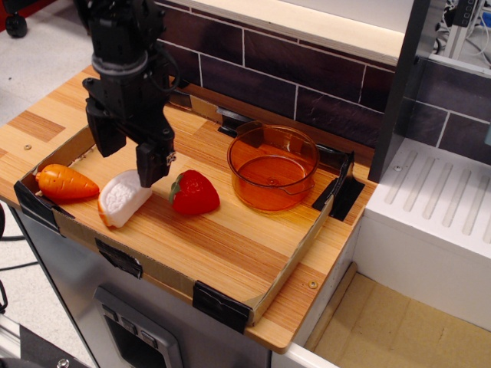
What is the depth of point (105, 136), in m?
0.409
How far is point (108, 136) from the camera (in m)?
0.411
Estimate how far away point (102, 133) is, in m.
0.403
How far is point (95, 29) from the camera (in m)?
0.313
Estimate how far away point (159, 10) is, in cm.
32.9
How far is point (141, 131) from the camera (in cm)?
37.8
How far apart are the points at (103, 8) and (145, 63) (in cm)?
4.4
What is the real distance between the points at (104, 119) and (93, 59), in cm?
7.4
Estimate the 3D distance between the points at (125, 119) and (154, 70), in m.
0.044
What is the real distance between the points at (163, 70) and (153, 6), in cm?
5.4
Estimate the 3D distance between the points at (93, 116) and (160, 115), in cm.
6.3
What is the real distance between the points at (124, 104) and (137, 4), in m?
0.080
